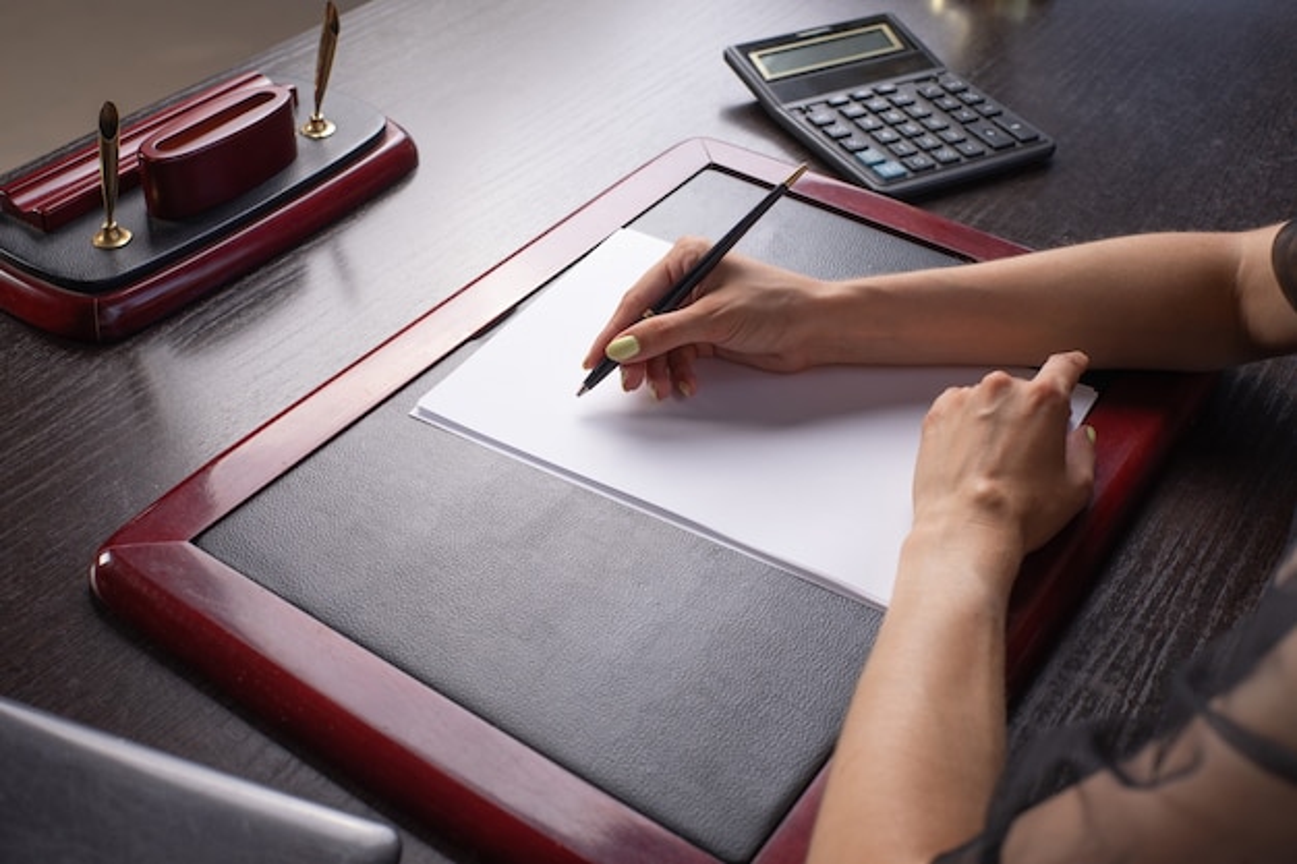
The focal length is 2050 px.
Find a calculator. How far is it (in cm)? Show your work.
Pixel: (883, 106)
Edges: (726, 48), (1041, 160)
Size in the image = √((1041 − 726)² + (160 − 48)²) = 334 px
Actual size ≈ 19.0 cm
Distance = focal length × actual size / size in the image = 2050 × 19.0 / 334 = 116.6 cm
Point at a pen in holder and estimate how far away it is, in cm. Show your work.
Pixel: (110, 181)
Edges: (108, 102), (110, 247)
Size in the image = √((110 − 108)² + (247 − 102)²) = 145 px
Actual size ≈ 7.1 cm
Distance = focal length × actual size / size in the image = 2050 × 7.1 / 145 = 100.4 cm
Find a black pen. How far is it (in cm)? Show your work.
Pixel: (699, 272)
Edges: (577, 394), (804, 166)
Size in the image = √((804 − 577)² + (394 − 166)²) = 322 px
Actual size ≈ 15.4 cm
Distance = focal length × actual size / size in the image = 2050 × 15.4 / 322 = 98.0 cm
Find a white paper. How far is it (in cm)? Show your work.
Pixel: (707, 442)
Edges: (465, 361), (1080, 417)
Size in the image = √((1080 − 465)² + (417 − 361)²) = 618 px
Actual size ≈ 28.0 cm
Distance = focal length × actual size / size in the image = 2050 × 28.0 / 618 = 92.9 cm
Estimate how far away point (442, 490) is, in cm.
89.8
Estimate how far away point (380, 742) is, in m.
0.796
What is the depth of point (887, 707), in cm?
78.3
